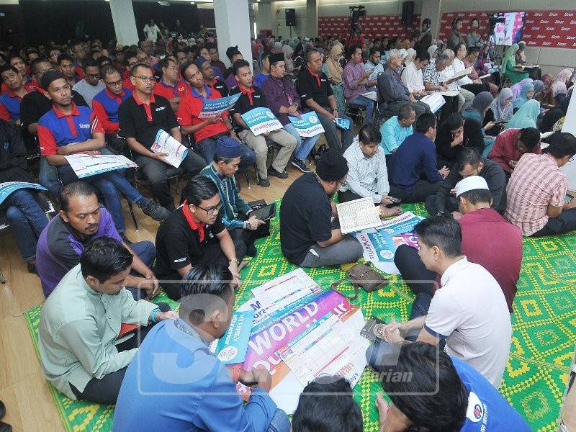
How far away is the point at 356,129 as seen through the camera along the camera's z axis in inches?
265

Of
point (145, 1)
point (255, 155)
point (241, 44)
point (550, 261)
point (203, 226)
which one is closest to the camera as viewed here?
point (203, 226)

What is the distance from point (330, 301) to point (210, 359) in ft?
4.72

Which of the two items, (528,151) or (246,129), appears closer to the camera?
(528,151)

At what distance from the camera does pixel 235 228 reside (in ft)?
10.3

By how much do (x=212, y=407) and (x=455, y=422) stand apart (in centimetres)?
80

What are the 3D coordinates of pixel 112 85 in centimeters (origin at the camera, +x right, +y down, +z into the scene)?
(-207, -154, 418)

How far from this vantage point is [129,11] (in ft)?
35.5

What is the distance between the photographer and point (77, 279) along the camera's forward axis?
1.74m

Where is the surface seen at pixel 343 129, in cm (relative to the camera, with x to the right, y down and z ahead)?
(82, -128, 524)

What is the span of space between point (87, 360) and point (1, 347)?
1.18 meters

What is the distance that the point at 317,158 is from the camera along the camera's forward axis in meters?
5.34

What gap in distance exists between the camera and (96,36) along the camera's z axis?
16.5 metres

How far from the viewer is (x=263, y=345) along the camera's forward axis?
2246 millimetres

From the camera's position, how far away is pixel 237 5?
5930 millimetres

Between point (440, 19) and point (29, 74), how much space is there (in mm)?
12353

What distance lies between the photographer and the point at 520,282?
2887 millimetres

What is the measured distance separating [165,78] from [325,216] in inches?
140

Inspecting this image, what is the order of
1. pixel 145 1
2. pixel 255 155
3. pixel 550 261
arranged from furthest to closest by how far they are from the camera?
pixel 145 1
pixel 255 155
pixel 550 261

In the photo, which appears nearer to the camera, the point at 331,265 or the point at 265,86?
the point at 331,265

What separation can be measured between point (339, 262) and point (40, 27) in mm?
18638

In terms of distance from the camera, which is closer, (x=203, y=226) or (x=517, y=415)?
(x=517, y=415)

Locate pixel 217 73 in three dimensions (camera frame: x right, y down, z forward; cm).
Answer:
(-121, -243, 605)
